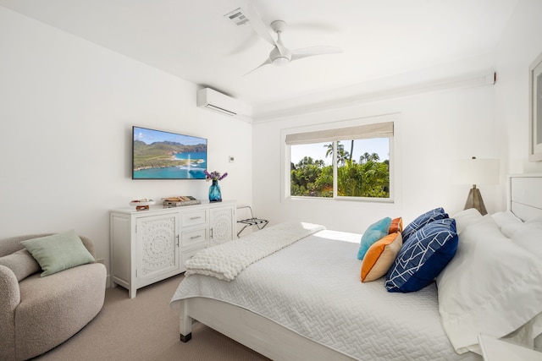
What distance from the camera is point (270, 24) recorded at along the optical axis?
2.19 metres

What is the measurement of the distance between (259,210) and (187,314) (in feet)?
9.34

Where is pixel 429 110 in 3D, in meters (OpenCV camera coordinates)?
(2.05, -0.91, 3.06)

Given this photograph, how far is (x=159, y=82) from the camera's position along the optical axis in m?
3.13

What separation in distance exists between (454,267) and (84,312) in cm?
252

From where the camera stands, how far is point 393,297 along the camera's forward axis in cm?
121

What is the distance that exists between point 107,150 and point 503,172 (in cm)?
420

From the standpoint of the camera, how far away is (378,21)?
2.16 metres

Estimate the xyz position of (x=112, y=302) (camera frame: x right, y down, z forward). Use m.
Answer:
(-1.55, 1.19, 2.32)

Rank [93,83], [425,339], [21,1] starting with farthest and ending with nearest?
1. [93,83]
2. [21,1]
3. [425,339]

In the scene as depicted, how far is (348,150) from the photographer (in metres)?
3.82

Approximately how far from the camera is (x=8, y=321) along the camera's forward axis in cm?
145

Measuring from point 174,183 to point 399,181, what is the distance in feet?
10.2

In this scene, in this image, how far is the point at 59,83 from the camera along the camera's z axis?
2312 millimetres

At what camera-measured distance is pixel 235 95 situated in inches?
158

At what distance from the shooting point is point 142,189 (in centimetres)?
296

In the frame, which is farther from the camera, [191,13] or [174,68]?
[174,68]

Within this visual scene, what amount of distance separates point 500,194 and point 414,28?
1.98 m

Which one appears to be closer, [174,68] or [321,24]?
[321,24]

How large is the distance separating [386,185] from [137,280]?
3.38 m

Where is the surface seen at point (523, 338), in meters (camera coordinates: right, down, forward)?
(0.92, 0.58, 0.87)

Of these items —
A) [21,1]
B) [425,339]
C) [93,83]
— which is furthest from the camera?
[93,83]
